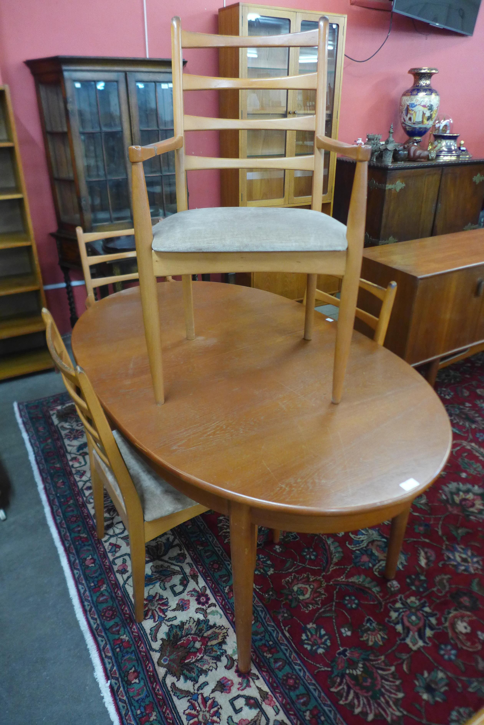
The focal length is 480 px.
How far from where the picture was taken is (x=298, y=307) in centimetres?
162

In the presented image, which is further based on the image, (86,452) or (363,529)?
(86,452)

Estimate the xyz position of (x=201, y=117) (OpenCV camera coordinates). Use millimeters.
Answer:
(-124, -754, 1475)

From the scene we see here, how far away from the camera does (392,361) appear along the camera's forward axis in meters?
1.28

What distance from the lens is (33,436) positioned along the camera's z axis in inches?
82.0

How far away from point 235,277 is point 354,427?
8.12ft

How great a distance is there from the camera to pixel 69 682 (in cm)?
116

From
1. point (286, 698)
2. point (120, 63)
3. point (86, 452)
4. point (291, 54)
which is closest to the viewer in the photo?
point (286, 698)

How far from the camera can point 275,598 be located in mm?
1347

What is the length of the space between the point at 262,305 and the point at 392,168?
2.17 m

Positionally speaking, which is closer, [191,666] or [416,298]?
[191,666]

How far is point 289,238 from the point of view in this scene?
104cm

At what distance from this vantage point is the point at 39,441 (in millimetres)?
2055

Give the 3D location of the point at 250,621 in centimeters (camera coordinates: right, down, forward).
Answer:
(2, 58, 108)

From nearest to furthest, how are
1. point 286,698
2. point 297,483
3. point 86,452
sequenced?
point 297,483 → point 286,698 → point 86,452

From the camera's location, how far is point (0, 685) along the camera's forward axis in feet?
3.80

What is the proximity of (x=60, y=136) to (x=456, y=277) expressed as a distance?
2.08 meters

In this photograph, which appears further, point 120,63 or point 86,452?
point 120,63

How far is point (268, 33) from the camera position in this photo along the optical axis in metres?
2.88

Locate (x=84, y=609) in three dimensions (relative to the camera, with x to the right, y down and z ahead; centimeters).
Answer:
(-44, 69, 134)

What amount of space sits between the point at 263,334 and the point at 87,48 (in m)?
2.17

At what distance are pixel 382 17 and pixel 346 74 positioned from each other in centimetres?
49

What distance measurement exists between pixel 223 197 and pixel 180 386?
7.93ft
